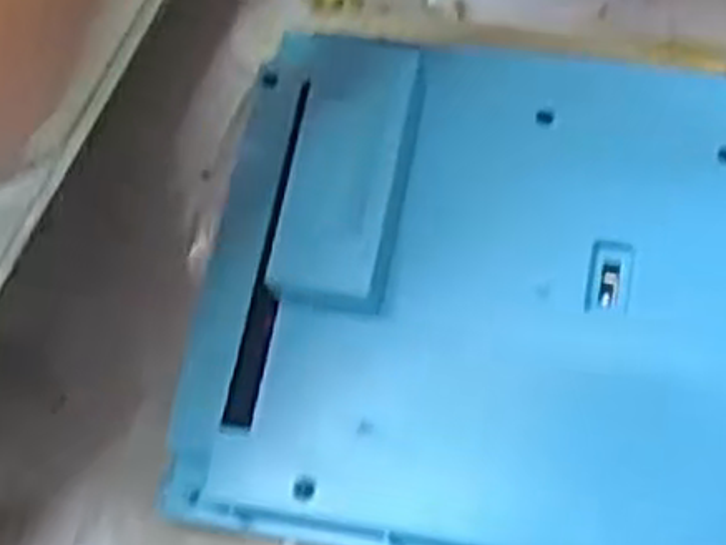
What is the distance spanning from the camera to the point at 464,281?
265 mm

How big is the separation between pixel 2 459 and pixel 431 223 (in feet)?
0.485

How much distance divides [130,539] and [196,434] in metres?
0.036

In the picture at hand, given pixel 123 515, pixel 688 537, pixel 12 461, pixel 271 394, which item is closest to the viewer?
pixel 688 537

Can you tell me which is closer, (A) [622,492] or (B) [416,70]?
(A) [622,492]

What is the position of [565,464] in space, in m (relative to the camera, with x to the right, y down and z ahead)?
(0.045, 0.042, 0.252)

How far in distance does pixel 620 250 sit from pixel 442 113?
53mm

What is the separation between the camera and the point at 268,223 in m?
0.278

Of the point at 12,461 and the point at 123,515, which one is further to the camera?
the point at 12,461

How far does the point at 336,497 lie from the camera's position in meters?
0.258

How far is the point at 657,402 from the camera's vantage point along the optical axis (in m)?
0.252

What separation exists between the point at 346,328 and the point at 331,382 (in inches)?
0.51

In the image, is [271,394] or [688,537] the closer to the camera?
[688,537]

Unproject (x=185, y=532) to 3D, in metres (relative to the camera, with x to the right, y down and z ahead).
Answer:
(-0.041, 0.061, 0.278)

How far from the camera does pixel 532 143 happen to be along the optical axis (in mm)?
274

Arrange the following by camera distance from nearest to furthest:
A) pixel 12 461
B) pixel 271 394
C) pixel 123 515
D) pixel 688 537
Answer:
pixel 688 537, pixel 271 394, pixel 123 515, pixel 12 461

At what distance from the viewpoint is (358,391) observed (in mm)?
263

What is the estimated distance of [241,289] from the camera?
27.8cm

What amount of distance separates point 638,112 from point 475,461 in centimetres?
9.3

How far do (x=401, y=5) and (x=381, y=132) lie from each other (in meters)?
0.085

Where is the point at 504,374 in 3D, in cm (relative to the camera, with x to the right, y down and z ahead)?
(3.2, 2.3, 26.0)

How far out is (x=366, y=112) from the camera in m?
0.275

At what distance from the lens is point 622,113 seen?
0.904 feet
